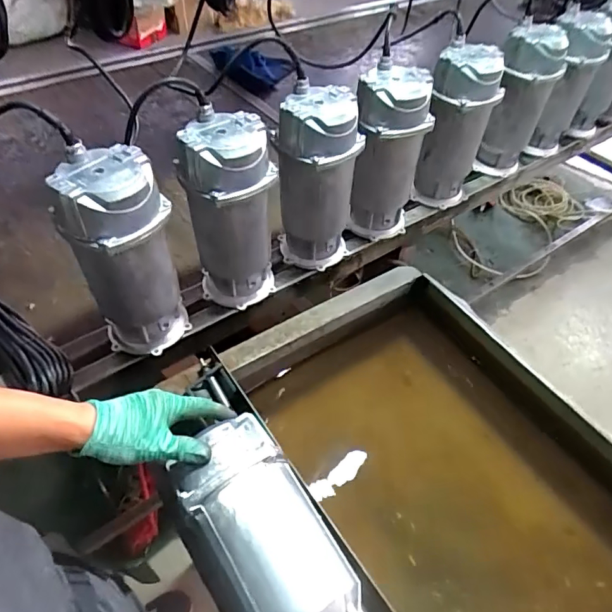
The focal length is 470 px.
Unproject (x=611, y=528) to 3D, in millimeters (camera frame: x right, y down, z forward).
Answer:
(503, 365, 768)

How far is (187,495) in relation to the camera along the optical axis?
508 millimetres

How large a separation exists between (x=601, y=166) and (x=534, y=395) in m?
2.149

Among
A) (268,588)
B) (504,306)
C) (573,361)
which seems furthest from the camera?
(504,306)

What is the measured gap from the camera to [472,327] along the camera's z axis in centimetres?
85.7

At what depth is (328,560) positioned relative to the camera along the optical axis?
18.81 inches

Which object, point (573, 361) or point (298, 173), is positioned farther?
point (573, 361)

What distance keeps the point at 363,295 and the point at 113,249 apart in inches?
17.37

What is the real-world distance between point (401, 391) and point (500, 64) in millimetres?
624

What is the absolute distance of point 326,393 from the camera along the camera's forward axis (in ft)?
2.864

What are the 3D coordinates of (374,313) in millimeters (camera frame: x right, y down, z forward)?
(132, 15, 908)

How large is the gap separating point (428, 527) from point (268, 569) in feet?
1.386

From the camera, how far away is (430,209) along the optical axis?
3.399 feet

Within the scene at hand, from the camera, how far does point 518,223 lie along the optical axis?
7.733 ft

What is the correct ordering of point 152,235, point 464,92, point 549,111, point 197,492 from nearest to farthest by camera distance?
point 197,492
point 152,235
point 464,92
point 549,111

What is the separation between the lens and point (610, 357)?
1823mm

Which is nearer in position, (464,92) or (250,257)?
(250,257)

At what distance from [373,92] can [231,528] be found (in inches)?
26.21

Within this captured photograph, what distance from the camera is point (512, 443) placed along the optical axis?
867mm

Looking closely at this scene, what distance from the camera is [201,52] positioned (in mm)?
1552

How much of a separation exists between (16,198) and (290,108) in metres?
0.782

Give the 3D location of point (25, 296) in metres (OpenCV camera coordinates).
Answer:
(-0.550, -0.018, 0.938)

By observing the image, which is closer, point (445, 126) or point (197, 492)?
point (197, 492)
